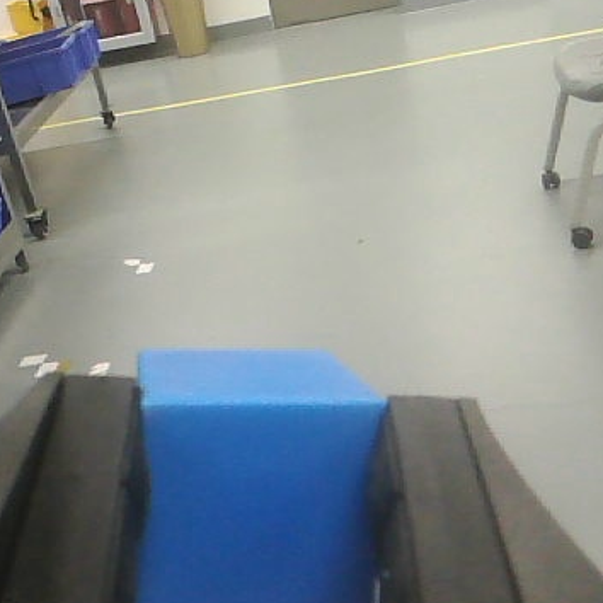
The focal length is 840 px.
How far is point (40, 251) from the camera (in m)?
2.751
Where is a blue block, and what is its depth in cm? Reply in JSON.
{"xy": [258, 547], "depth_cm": 10.8}
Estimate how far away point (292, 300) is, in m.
2.149
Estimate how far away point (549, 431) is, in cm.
154.6
